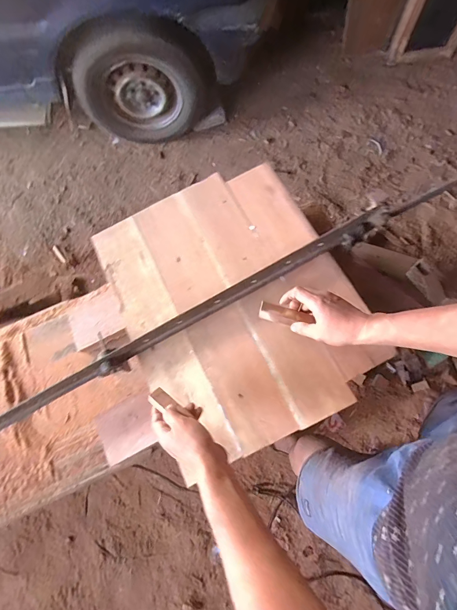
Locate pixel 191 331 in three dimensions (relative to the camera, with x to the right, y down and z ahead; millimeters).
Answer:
(-73, 53, 659)

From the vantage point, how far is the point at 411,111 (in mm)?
1979

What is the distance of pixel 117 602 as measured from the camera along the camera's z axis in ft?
3.83

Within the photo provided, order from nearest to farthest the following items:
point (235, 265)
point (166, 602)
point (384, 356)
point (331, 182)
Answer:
point (384, 356), point (235, 265), point (166, 602), point (331, 182)

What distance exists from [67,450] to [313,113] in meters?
2.11

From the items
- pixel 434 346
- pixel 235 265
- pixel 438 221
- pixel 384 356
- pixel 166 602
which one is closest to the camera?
pixel 434 346

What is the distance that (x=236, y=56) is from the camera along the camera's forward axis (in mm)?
1576

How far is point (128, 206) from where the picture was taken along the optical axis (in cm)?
183.1

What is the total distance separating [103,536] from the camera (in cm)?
124.0

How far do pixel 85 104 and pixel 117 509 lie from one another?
1.84 meters

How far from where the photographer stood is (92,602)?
1160 millimetres

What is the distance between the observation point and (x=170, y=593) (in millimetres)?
1177

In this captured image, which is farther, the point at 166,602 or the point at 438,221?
the point at 438,221

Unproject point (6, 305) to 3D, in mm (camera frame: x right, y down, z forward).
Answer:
(-729, 1, 1093)

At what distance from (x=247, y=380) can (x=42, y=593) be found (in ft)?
4.07

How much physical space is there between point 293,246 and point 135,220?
0.37 metres

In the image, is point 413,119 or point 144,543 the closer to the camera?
point 144,543

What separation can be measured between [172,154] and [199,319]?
1542 millimetres

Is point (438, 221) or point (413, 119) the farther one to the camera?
point (413, 119)

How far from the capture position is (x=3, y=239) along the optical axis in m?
1.80

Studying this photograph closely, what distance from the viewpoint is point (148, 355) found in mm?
662

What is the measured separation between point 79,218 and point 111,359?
4.677ft

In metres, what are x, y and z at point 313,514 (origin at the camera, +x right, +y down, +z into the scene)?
(0.167, 0.409, 0.650)
